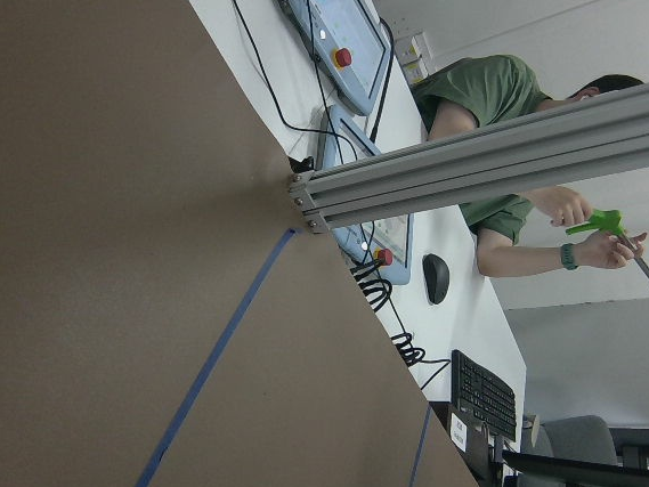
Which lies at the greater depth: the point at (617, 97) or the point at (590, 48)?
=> point at (590, 48)
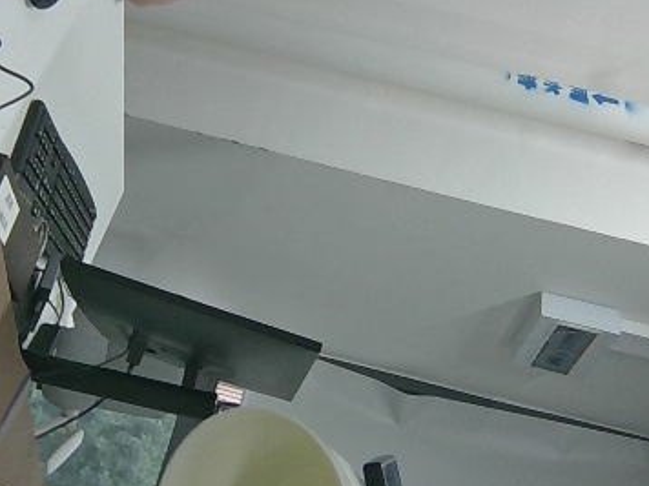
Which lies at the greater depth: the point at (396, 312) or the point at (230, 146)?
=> point at (396, 312)
